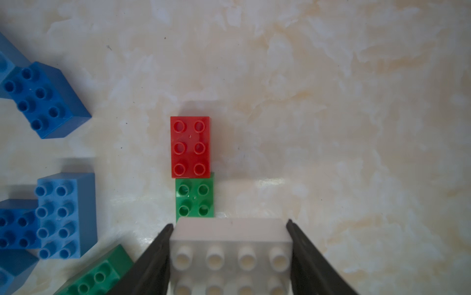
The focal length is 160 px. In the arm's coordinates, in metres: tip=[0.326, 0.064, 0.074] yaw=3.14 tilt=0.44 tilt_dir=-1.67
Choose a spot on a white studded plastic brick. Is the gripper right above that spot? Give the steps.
White studded plastic brick: pixel (231, 256)
Going straight down, the gripper lands at: (231, 237)
Offset right in the image: about -0.001 m
Offset up in the image: about 0.002 m
Image right, in the arm's axes = (cos(yaw), sin(yaw)) = (cos(3.14), sin(3.14)) = (-1.000, 0.002)
Image up, in the arm's axes = (-sin(yaw), cos(yaw)) = (-0.002, -1.000)
Move = offset right * image right + offset up * image up = -0.001 * (-1.000, 0.002) + 0.002 * (-0.002, -1.000) = (0.001, -0.002) m
New position = tip + move = (0.326, 0.064) + (0.001, -0.002) = (0.327, 0.062) m
Distance to move = sqrt(0.001^2 + (-0.002)^2) = 0.002 m
Lined up (within 0.02 m)? 0.002 < 0.02, so yes
